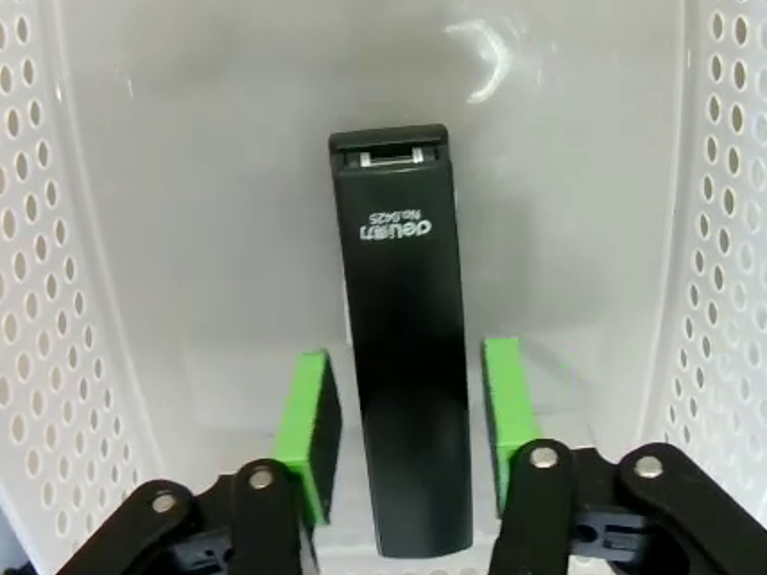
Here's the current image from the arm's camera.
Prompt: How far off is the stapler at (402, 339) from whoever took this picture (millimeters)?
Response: 155mm

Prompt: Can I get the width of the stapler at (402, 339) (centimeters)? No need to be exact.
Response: 3cm

